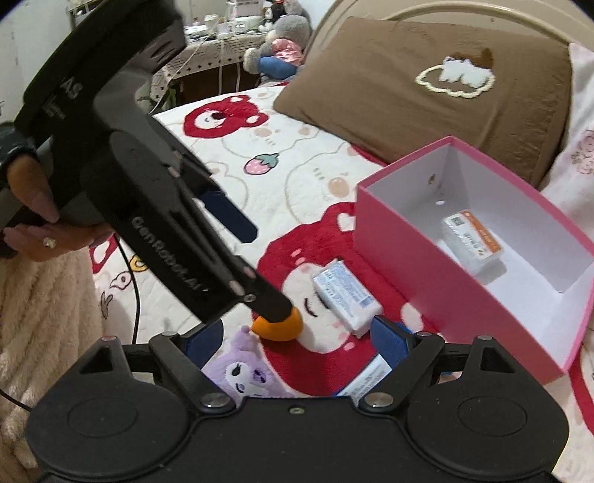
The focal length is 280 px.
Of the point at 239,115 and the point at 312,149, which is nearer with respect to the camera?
the point at 312,149

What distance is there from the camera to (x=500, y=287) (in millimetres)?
296

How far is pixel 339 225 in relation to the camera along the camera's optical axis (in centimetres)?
39.3

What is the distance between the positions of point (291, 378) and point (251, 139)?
49.1cm

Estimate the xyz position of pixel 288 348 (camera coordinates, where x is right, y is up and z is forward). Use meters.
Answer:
(-0.010, -0.095, 0.281)

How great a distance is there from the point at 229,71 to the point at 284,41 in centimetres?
28.9

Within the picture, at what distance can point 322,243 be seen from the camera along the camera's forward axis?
14.46 inches

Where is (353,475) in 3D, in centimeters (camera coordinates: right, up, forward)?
(1.0, -3.8, 3.7)

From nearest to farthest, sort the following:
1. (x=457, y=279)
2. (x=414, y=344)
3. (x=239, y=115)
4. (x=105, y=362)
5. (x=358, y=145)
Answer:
(x=105, y=362), (x=414, y=344), (x=457, y=279), (x=358, y=145), (x=239, y=115)

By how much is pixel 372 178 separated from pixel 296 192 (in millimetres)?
178

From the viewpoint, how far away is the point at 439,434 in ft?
0.14

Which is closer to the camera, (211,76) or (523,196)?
(523,196)

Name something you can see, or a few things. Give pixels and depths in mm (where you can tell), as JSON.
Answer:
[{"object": "box", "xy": [464, 297], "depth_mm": 218}, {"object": "brown pillow", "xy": [427, 93], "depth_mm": 373}, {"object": "sponge", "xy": [278, 327]}, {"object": "cluttered table", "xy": [222, 41], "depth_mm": 903}, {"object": "blue wrapper", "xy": [365, 379], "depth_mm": 238}]

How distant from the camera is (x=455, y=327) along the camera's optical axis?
0.826ft

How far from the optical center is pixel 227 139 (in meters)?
0.56

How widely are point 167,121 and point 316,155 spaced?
0.46 m

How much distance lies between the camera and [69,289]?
18.8 cm

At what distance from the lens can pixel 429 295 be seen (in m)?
0.26
